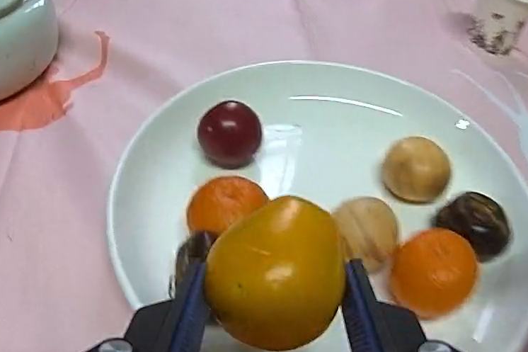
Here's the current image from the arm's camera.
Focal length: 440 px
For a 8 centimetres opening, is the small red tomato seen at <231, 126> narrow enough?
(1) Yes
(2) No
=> 1
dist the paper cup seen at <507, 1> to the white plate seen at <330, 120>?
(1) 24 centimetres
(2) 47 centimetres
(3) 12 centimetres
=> 1
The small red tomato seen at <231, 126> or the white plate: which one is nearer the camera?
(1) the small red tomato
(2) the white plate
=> 1
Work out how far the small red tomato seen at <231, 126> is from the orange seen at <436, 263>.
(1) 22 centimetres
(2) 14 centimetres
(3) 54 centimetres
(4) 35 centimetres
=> 2
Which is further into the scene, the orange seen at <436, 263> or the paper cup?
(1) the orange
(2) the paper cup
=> 2
